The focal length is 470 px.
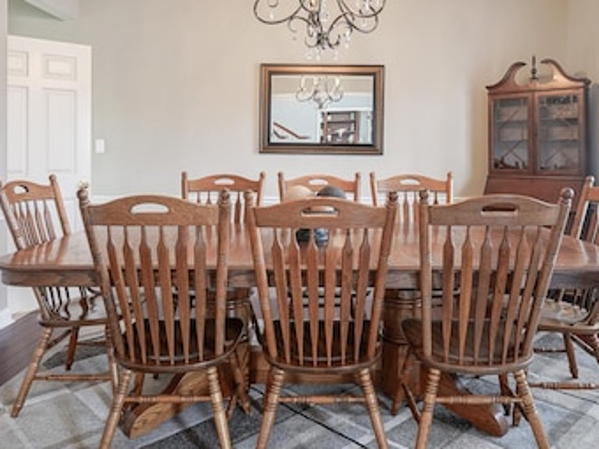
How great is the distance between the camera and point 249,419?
2.07 m

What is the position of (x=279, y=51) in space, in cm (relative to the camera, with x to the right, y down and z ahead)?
(-18, -154, 407)

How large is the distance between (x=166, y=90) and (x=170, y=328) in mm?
3081

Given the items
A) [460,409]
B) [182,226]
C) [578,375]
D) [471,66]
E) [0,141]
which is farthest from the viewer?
[471,66]

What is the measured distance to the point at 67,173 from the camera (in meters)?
3.95

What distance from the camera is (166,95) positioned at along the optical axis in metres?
4.17

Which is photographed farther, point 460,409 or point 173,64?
point 173,64

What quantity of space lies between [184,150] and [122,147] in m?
0.55

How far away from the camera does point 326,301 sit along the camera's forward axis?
155 cm

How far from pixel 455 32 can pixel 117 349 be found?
3680mm

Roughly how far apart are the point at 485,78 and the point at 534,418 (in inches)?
125

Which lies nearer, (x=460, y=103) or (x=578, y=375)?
(x=578, y=375)

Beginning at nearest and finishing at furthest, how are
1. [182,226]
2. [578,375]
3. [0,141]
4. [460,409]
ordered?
[182,226]
[460,409]
[578,375]
[0,141]

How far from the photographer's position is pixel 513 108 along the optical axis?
12.3 ft

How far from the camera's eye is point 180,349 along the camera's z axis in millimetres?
1739

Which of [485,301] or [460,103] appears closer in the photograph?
[485,301]

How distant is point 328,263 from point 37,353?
142cm

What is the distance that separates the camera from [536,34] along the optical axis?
12.9ft

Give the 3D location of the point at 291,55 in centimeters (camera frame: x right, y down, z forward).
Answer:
(-7, -151, 407)

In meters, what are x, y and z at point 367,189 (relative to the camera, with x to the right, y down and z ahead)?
(0.62, -0.34, 4.26)

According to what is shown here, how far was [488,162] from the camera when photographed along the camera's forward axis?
397 cm

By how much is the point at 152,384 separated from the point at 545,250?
1.93 m

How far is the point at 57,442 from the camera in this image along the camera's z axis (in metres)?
1.95
